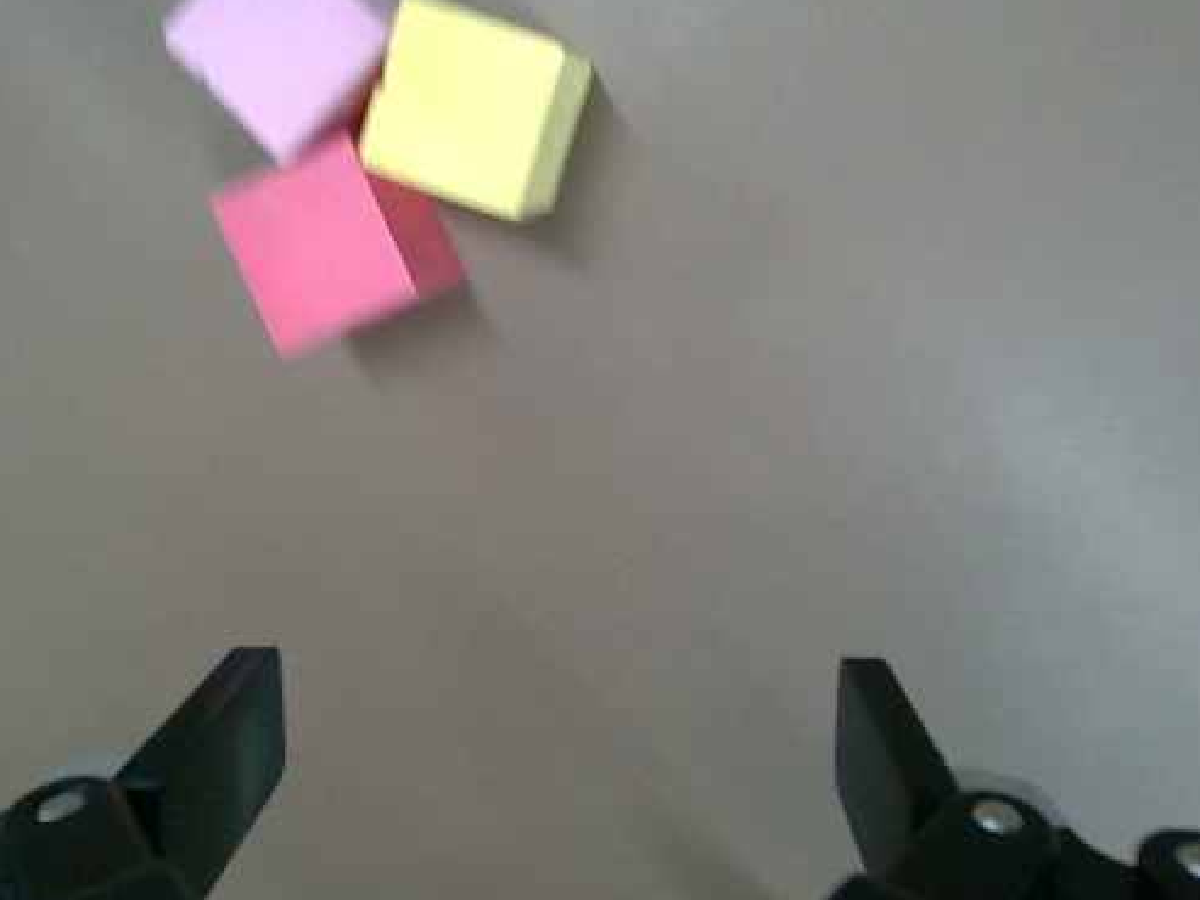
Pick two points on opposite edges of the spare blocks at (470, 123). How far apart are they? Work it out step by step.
True span ≈ 6.3 cm
Endpoints: (446, 200), (502, 21)
Apparent span = √((502 - 446)² + (200 - 21)²) = 188 px
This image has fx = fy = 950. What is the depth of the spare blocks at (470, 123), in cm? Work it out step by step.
Depth = focal length · true span / apparent span = 950 · 6.3 / 188 = 31.8 cm
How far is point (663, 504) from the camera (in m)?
0.408
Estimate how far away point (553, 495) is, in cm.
41.2
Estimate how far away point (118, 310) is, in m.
0.415
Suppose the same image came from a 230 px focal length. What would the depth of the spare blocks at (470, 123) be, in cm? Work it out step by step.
Depth = focal length · true span / apparent span = 230 · 6.3 / 188 = 7.7 cm
